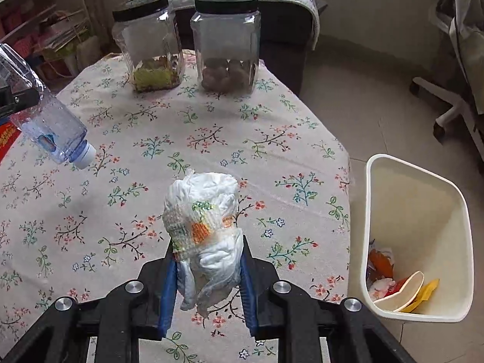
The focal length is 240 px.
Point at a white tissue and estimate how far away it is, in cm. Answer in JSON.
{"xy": [200, 212], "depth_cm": 9.9}
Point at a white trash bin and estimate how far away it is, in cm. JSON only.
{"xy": [412, 210], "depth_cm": 29.4}
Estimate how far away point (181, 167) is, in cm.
28.7
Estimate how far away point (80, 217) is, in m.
0.262
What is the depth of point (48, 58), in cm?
91.4
